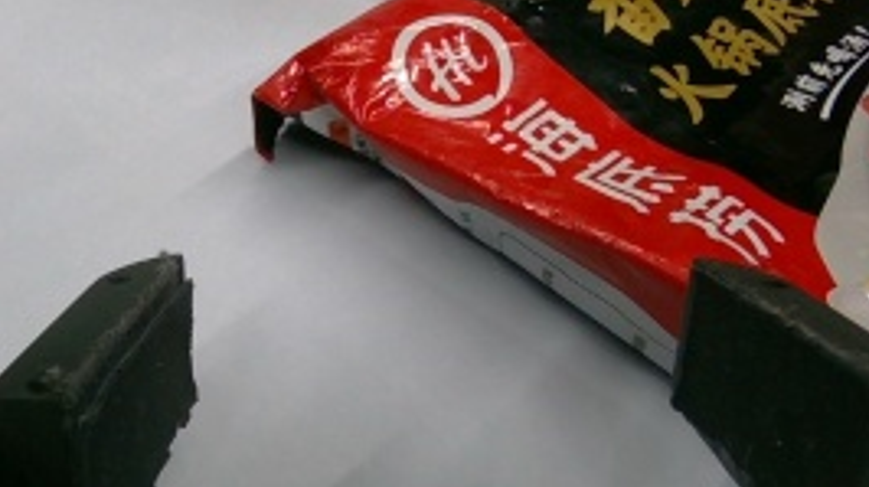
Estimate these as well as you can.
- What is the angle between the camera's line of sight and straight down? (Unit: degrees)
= 41
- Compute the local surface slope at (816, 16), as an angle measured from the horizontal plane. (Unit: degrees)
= 8
